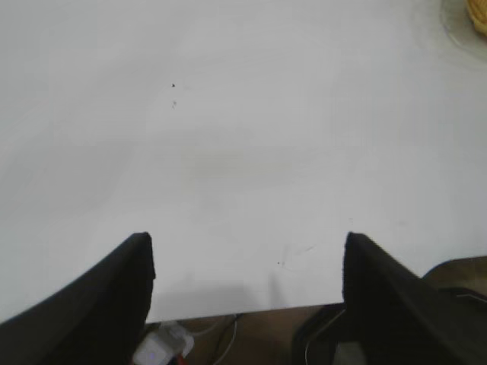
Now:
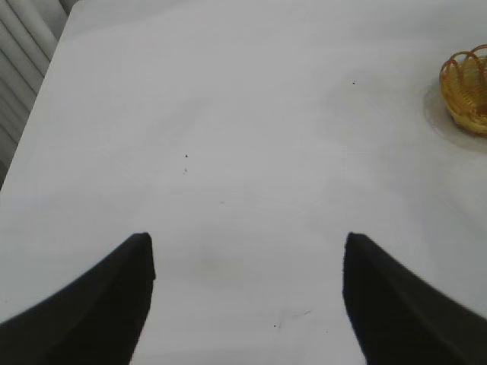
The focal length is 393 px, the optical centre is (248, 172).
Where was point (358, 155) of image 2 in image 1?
[364, 74]
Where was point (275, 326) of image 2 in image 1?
[279, 262]
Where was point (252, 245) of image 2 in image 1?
[252, 182]
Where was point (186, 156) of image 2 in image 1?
[175, 84]
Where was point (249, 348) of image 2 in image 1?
[255, 284]
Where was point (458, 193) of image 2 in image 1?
[469, 115]
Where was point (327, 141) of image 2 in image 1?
[330, 59]
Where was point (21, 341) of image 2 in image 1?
on the gripper
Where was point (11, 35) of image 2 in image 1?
out of view
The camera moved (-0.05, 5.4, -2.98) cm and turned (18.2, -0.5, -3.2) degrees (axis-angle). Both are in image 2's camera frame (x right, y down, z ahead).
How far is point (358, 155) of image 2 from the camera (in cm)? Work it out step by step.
Match in image 1: (364, 74)
Lens distortion: small
Without the rotation = (364, 74) rotated by (-18.2, 0.5, 3.2) degrees = (367, 207)
Shift in y = 207 - 155 = 52 px
Pixels from centre = 207 - 172 = 35 px
Depth = (focal length × move down - pixels from centre × move ahead) / shift = (393 × 5.4 - 35 × (-2.98)) / 52 = (2122.2 - (-104.3)) / 52 = 2226.5 / 52 = 42.8 cm
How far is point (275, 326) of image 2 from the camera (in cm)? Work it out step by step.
Match in image 1: (279, 262)
Lens distortion: small
Without the rotation = (279, 262) rotated by (-18.2, 0.5, 3.2) degrees = (277, 411)
Shift in y = 411 - 326 = 85 px
Pixels from centre = 411 - 172 = 239 px
Depth = (focal length × move down - pixels from centre × move ahead) / shift = (393 × 5.4 - 239 × (-2.98)) / 85 = (2122.2 - (-712.22)) / 85 = 2834.42 / 85 = 33.3 cm
